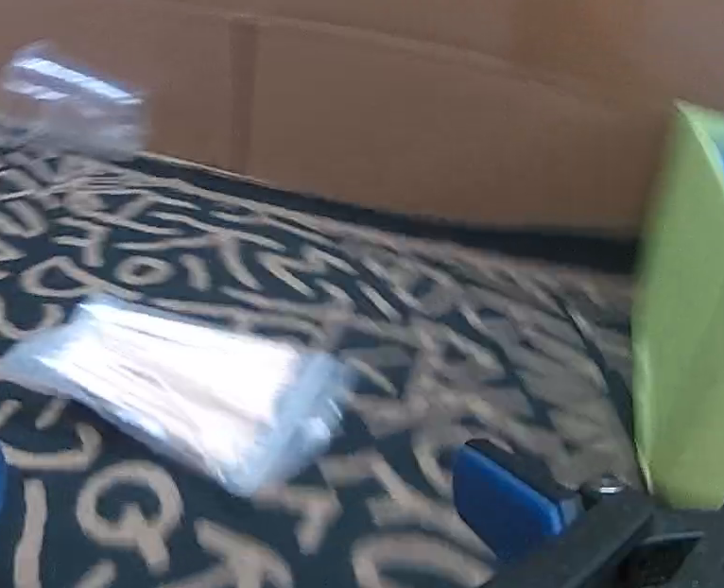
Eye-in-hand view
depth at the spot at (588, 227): 37.0 centimetres
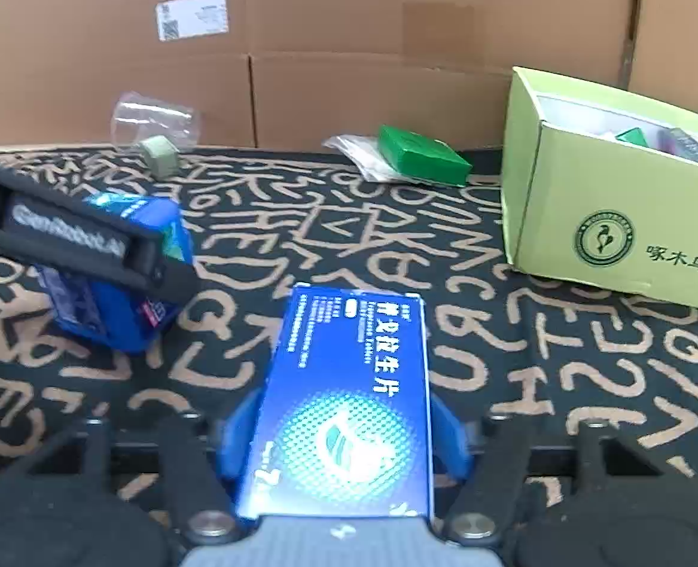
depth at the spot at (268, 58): 36.9 centimetres
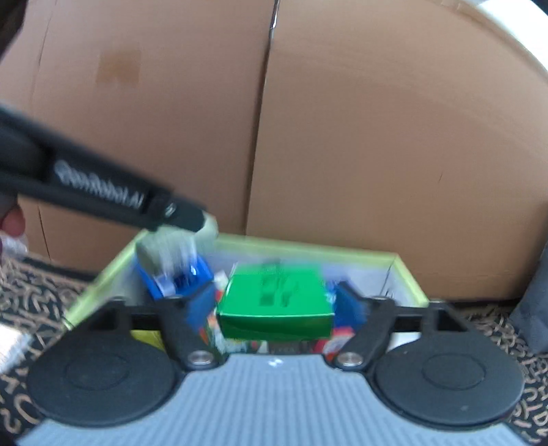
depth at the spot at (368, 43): 20.7 centimetres
